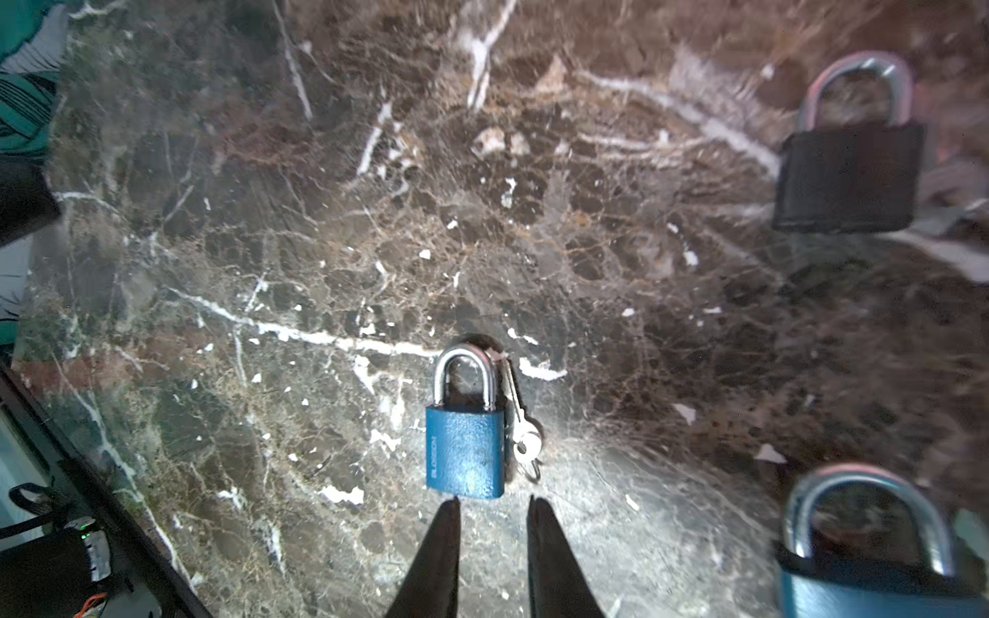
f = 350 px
Measured sideways from the fingers, the position of the silver shackle at (836, 475) is 10.9 centimetres right.
The gap between the jaw tips and the steel shackle at (881, 63) is about 17.5 centimetres.
The lateral shift required before the jaws line up with the blue padlock at (829, 586) is 10.3 centimetres right.
Along the tool axis, the silver shackle at (836, 475) sits beyond the tool tip by 1.3 centimetres.
In the gripper's camera frame, the direction toward the blue padlock at (829, 586) is down.
